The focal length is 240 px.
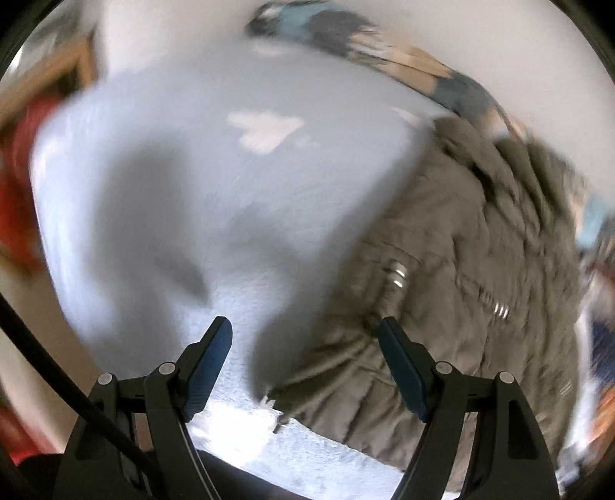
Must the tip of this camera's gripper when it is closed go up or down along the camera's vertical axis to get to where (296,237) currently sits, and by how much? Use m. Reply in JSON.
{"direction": "up", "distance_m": 0.051}

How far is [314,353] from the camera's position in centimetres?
12.0

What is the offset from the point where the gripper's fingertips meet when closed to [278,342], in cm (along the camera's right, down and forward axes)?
(-1.9, 2.2, 2.0)

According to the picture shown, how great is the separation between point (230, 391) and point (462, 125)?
453mm

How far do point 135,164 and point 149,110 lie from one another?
0.116 metres

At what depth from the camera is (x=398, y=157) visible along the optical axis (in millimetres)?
280

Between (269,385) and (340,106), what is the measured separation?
0.378 m

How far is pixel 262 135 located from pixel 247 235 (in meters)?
0.133

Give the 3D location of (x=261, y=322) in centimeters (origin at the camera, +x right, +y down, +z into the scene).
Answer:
(-3.1, 4.4, 15.4)

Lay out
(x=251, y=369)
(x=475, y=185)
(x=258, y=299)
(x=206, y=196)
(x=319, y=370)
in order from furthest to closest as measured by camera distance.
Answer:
1. (x=475, y=185)
2. (x=206, y=196)
3. (x=258, y=299)
4. (x=251, y=369)
5. (x=319, y=370)

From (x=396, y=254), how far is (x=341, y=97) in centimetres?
33.1

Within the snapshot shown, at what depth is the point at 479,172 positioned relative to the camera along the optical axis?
0.251 meters

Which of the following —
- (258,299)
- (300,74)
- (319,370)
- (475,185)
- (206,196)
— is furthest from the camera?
(300,74)

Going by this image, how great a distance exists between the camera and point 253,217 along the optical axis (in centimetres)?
18.8

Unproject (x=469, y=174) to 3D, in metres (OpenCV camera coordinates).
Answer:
(0.217, -0.110, 0.248)

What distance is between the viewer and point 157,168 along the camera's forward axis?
18.6 cm

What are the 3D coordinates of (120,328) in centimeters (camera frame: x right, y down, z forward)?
(-13.1, 5.0, 12.3)

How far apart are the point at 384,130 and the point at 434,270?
0.260 meters

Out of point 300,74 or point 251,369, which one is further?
point 300,74

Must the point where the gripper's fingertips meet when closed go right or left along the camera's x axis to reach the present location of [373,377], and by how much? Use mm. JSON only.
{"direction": "right", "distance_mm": 36}

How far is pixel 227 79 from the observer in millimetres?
294

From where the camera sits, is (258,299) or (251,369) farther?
(258,299)

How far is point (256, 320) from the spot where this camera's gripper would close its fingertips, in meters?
0.041

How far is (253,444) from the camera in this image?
0.116m

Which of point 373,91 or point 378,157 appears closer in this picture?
point 378,157

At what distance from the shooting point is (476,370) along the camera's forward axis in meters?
0.127

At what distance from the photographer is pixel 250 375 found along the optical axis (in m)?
0.136
